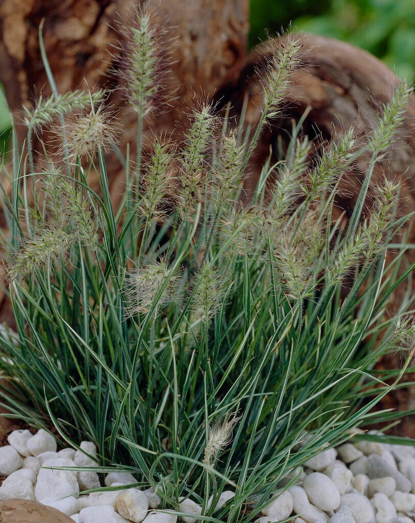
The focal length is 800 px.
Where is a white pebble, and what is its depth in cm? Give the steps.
Position in the image: (56, 480)
Opposite edges: (35, 497), (73, 465)
Apparent span = sqrt((73 - 35)**2 + (497 - 465)**2) = 50 px
Real span ~ 5.2 cm
Depth = focal length * real span / apparent span = 800 * 5.2 / 50 = 83.2 cm
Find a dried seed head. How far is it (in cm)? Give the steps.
Position in the image: (220, 437)
Opposite edges: (205, 464), (234, 412)
Apparent span = sqrt((234 - 205)**2 + (464 - 412)**2) = 60 px
Real span ~ 5.6 cm
Depth = focal length * real span / apparent span = 800 * 5.6 / 60 = 74.7 cm
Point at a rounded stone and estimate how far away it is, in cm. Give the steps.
Position in the image: (322, 492)
Opposite edges: (308, 476), (336, 508)
Apparent span = sqrt((336 - 308)**2 + (508 - 476)**2) = 43 px
Real span ~ 4.8 cm
Depth = focal length * real span / apparent span = 800 * 4.8 / 43 = 89.3 cm
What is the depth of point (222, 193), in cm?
76.5
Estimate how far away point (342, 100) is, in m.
1.13
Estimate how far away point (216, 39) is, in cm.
123.2
